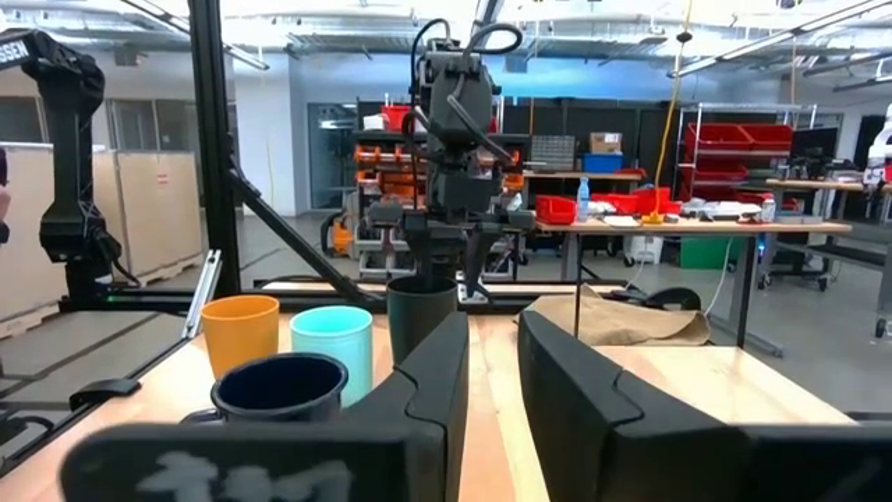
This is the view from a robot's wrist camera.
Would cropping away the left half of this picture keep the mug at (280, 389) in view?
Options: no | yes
no
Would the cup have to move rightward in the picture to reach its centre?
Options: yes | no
yes
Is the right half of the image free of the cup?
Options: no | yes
yes
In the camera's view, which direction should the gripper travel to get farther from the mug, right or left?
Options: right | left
right
